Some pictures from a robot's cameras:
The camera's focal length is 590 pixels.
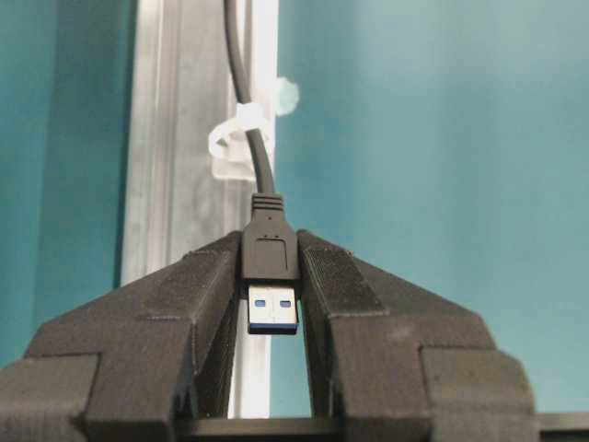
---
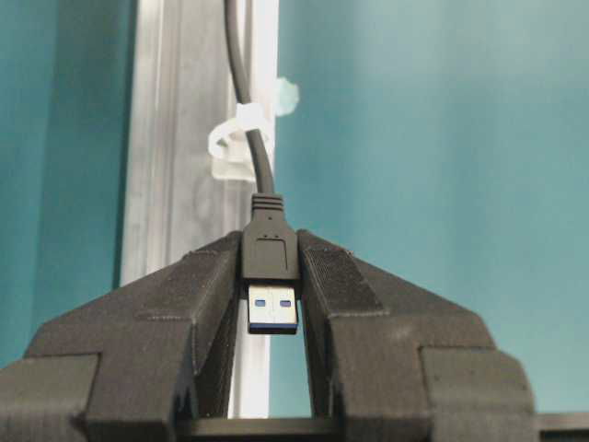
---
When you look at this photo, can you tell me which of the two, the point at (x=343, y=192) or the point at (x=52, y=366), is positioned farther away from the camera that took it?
point at (x=343, y=192)

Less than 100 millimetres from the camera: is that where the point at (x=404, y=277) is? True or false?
False.

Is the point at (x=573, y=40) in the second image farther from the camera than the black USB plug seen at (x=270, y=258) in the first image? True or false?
True.

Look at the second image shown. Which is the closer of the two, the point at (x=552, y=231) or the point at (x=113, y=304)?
point at (x=113, y=304)

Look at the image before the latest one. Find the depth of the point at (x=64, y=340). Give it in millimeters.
82

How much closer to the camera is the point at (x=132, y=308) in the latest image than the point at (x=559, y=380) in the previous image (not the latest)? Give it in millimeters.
166

